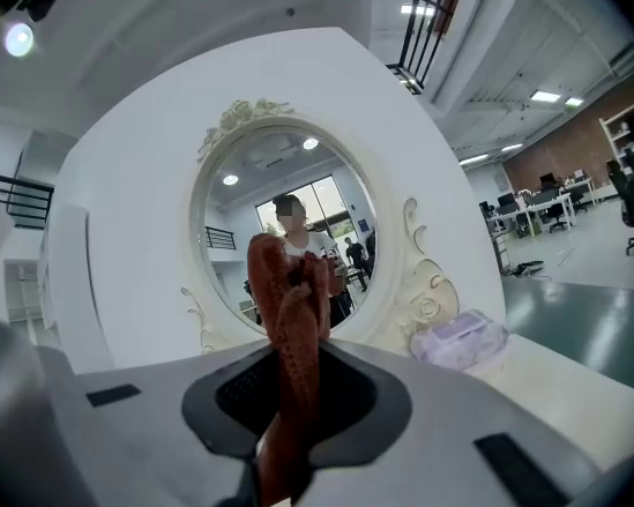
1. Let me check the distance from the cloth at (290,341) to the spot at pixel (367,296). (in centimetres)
29.8 cm
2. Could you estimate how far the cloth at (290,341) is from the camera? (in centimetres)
8.9 cm
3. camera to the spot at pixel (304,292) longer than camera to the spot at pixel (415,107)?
no
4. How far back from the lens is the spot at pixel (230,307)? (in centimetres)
39.9 cm
